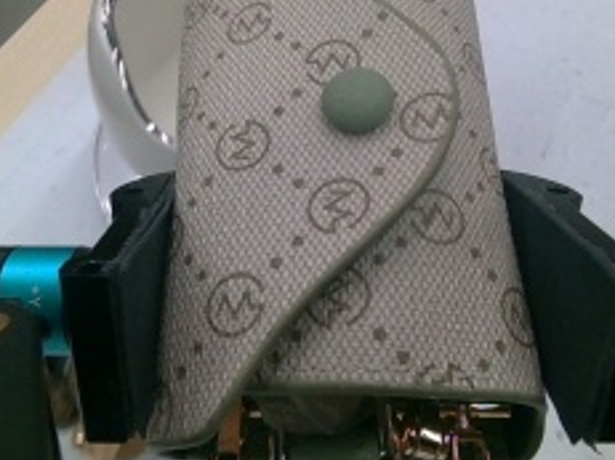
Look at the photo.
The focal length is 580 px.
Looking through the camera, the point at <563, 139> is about 28.0 centimetres away.
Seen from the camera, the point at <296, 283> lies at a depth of 8.0 centimetres.
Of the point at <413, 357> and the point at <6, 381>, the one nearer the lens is the point at <6, 381>.
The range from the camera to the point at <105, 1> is 18.9 centimetres.
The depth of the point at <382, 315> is 8.1 centimetres.
